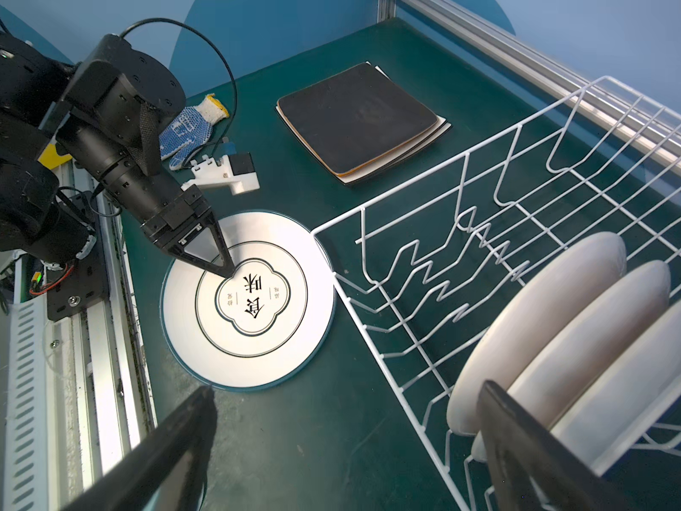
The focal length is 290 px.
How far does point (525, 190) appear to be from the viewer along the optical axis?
419mm

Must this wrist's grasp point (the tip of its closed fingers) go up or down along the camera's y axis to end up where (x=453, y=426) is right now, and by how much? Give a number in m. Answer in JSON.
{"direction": "down", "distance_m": 0.075}

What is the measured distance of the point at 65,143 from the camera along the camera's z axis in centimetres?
26.9

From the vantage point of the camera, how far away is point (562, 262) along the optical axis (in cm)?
18.2

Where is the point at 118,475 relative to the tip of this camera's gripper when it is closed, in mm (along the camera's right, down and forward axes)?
(-46, 0, -35)

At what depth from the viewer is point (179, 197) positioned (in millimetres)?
300

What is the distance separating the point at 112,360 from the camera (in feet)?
1.167

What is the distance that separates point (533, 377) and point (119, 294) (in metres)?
0.473

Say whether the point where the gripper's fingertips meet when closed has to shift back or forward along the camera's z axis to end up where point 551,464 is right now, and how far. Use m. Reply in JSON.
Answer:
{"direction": "back", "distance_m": 0.033}

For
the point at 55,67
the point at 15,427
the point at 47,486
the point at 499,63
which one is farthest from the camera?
the point at 499,63

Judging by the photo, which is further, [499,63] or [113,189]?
[499,63]

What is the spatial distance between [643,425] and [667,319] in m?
0.059

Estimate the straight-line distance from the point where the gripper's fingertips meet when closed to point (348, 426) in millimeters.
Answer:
246

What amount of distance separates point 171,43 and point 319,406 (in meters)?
0.682

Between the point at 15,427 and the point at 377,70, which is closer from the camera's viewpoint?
the point at 15,427

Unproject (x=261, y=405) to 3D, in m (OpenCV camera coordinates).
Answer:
(-0.086, 0.152, 0.325)

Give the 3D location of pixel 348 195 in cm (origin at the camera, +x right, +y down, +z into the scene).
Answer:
(1.3, -8.9, 43.9)

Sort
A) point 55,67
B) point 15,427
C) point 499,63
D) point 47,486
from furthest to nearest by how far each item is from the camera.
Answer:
point 499,63 > point 15,427 > point 47,486 > point 55,67

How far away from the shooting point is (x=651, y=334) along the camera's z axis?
162mm

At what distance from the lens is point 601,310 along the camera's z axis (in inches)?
6.64

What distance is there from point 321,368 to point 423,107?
408mm

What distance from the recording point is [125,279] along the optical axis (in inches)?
16.14

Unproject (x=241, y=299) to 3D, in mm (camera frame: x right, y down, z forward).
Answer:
(-126, 51, 370)

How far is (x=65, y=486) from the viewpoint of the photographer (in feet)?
1.003

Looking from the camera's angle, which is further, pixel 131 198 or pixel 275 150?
pixel 275 150

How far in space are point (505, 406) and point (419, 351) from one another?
0.852ft

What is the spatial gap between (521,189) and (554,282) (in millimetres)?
296
